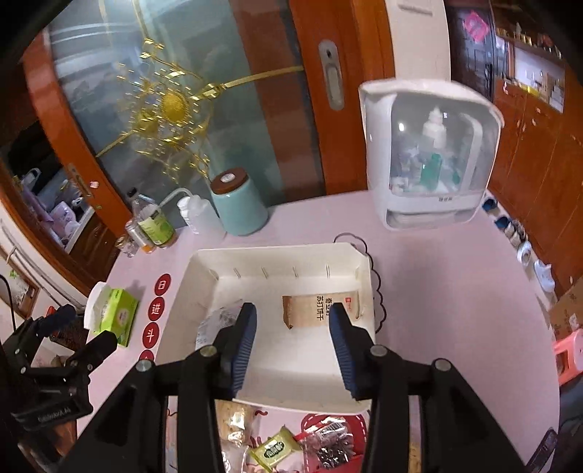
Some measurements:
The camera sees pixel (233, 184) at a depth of 44.1 cm.
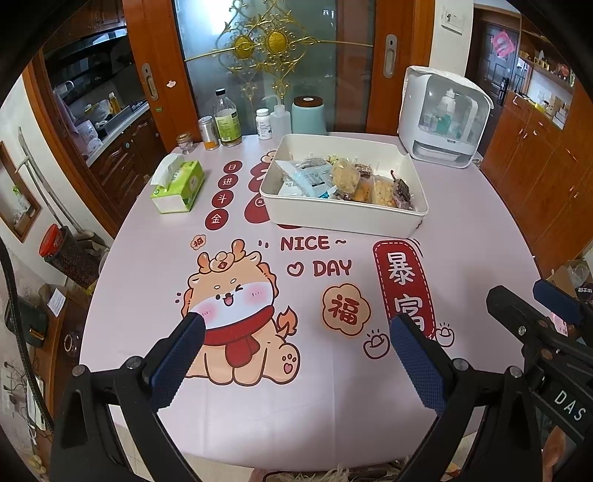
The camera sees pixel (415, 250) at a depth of 41.8 cm.
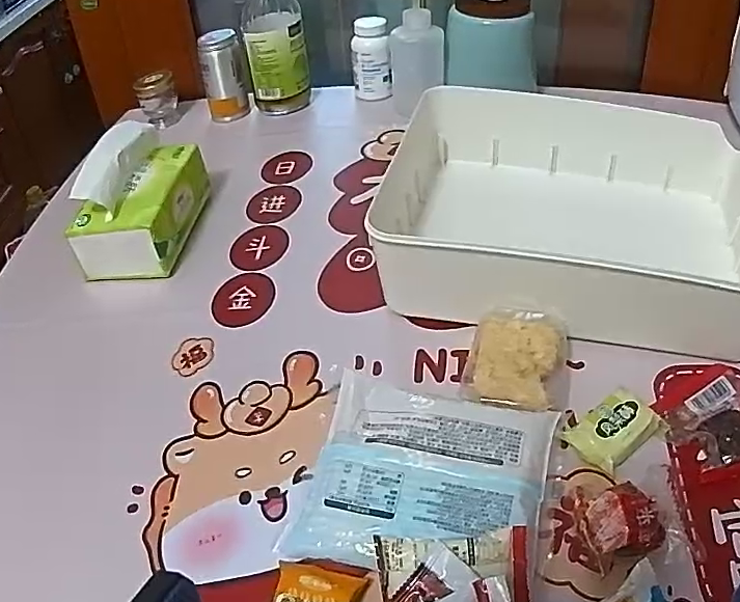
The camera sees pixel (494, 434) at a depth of 38.2 cm.
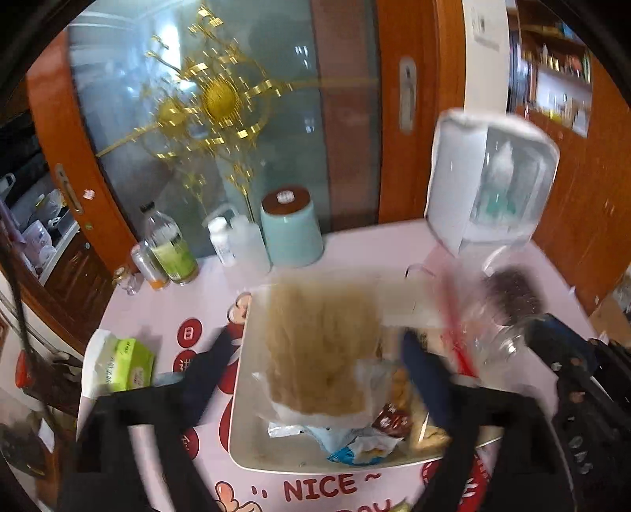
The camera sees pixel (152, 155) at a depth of 38.1 cm.
